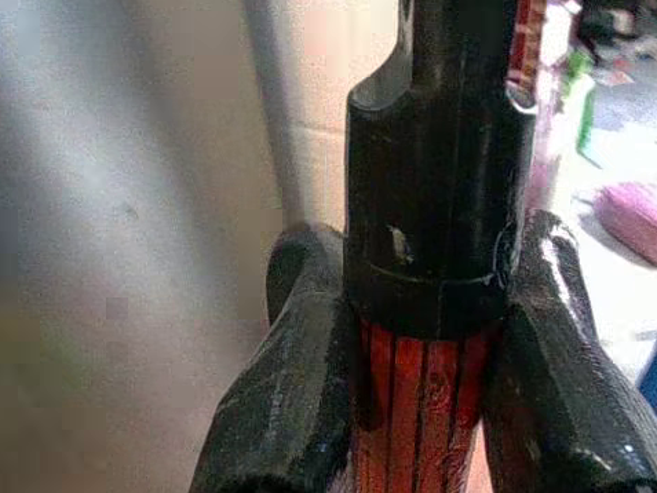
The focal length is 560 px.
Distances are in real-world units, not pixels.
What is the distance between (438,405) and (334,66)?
76.1 cm

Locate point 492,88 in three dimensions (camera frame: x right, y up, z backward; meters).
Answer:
(0.018, 0.017, -0.060)

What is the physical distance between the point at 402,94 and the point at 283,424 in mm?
39

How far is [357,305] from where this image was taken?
77 mm

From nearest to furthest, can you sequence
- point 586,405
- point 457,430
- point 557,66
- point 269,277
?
point 586,405 < point 457,430 < point 269,277 < point 557,66

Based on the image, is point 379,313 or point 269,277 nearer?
point 379,313

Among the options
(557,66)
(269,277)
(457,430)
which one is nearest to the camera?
(457,430)

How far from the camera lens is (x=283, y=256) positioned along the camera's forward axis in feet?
0.334

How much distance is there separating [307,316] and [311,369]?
0.034 ft

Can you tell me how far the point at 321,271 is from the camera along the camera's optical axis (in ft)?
0.279

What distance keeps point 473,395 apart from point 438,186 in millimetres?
34

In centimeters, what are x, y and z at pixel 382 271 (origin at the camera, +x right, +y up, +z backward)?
(0.7, -0.3, -7.1)

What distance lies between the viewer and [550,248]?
0.268 feet

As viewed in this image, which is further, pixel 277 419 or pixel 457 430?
pixel 457 430

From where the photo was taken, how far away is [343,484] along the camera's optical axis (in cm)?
6.2

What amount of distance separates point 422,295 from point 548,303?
0.057 ft

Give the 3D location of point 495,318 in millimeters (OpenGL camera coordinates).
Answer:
(22, -10, -72)

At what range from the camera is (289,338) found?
7.1cm

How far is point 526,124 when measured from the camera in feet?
0.207

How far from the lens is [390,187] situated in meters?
0.066

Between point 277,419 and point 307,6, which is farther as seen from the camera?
point 307,6

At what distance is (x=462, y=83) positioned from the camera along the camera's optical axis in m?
0.060
